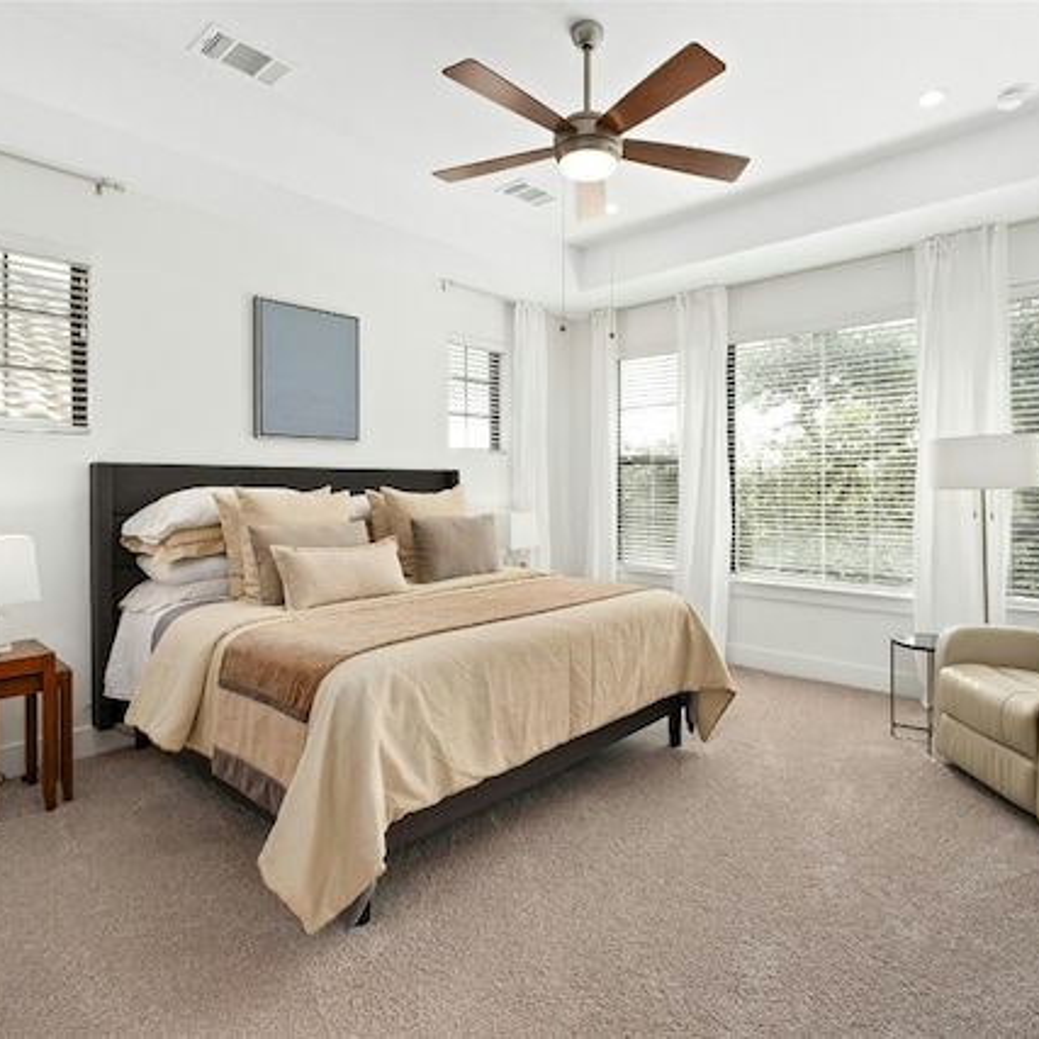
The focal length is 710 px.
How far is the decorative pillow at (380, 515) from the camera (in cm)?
409.0
